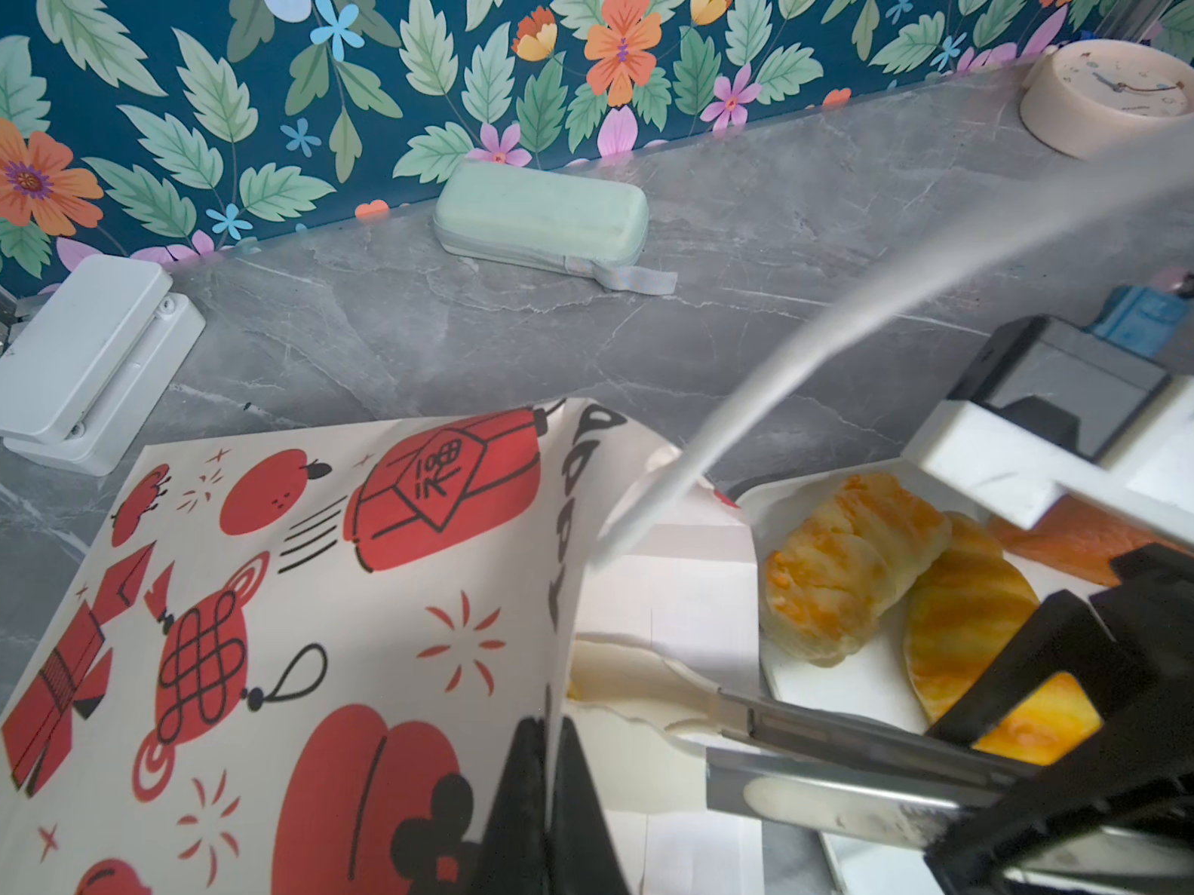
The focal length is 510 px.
Q: If a marble started at the croissant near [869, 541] and rolled straight toward the left edge of the photo, would it cross the photo's centre line?
A: yes
Q: If the croissant gets towed away from the middle of the image, which side goes first, right or left?
A: right
